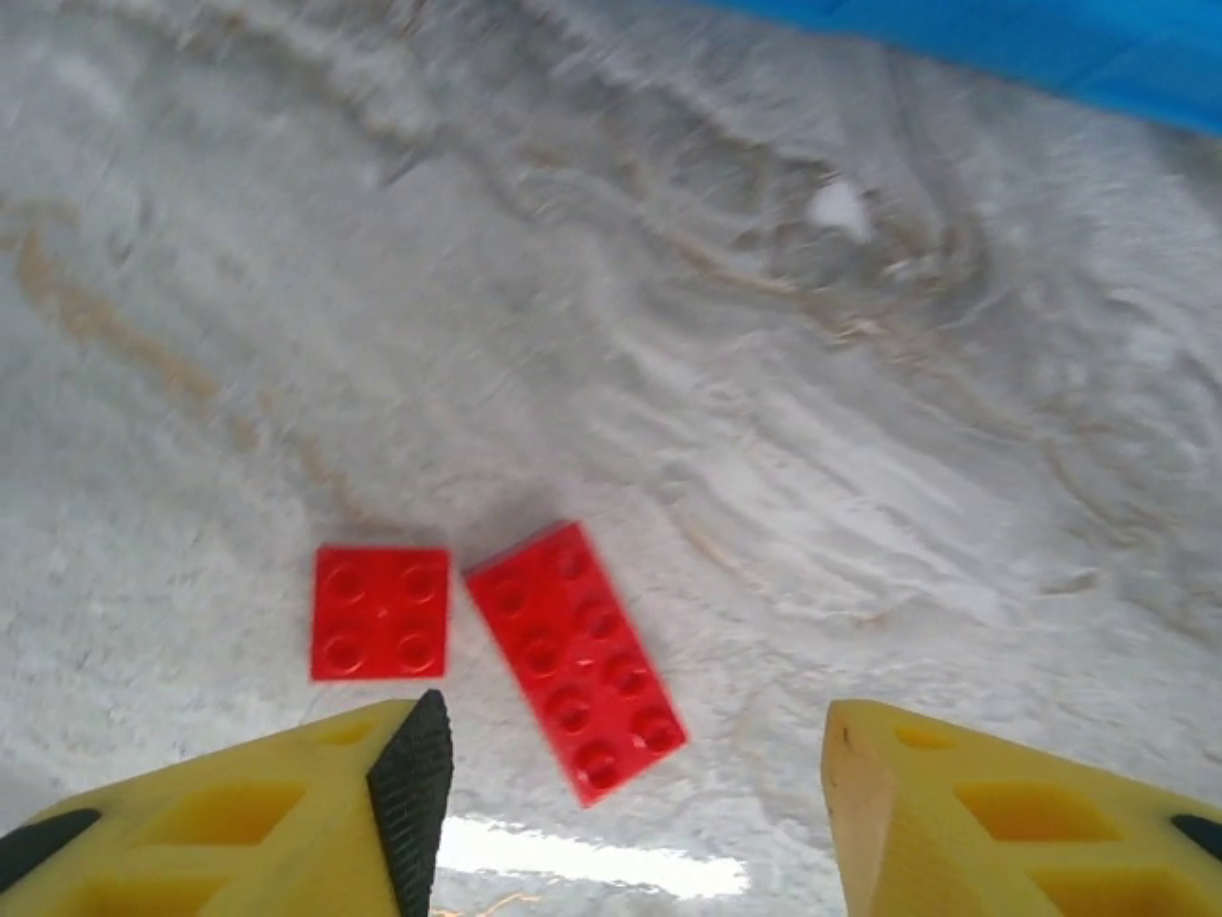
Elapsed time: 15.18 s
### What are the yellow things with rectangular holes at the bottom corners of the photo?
Gripper fingers

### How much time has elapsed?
15.18 s

### Guess how far the square red brick at (382, 612) is from the lens. Answer in metres. Return JSON.
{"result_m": 0.175}

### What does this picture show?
Two red toy bricks lie on a grey marbled surface between the yellow fingers of a gripper, with part of something blue at the top right.

